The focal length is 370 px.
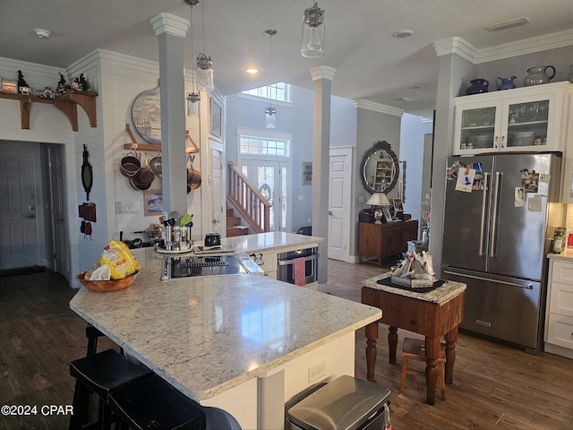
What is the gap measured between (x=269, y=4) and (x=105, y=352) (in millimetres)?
2717

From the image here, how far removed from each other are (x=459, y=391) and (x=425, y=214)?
10.7 ft

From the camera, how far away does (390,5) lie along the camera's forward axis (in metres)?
2.96

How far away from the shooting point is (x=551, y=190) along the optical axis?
10.5 feet

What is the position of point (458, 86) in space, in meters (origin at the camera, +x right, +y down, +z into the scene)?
(1.77, -1.32, 3.84)

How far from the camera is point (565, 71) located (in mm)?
3488

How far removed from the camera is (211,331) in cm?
148

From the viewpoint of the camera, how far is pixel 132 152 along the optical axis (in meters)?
4.34

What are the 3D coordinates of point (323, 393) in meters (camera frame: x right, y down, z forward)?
(0.14, 0.69, 1.45)

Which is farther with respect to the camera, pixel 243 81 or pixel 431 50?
pixel 243 81

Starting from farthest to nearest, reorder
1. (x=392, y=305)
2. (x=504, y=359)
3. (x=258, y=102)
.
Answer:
(x=258, y=102) > (x=504, y=359) > (x=392, y=305)

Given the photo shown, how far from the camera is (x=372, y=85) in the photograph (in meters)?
5.48

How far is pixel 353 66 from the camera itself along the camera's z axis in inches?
179

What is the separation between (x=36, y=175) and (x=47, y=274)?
163cm

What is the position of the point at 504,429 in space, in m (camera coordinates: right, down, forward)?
(1.31, 1.29, 2.25)

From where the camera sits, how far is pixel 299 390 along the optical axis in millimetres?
1483

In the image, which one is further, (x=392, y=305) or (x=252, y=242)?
(x=252, y=242)

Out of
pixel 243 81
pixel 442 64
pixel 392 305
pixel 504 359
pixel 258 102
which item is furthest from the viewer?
pixel 258 102

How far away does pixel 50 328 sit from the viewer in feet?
12.2

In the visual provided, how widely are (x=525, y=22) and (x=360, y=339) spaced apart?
3171mm

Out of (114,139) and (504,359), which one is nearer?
(504,359)

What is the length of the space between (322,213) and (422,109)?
394cm

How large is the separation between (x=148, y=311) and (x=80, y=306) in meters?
0.36
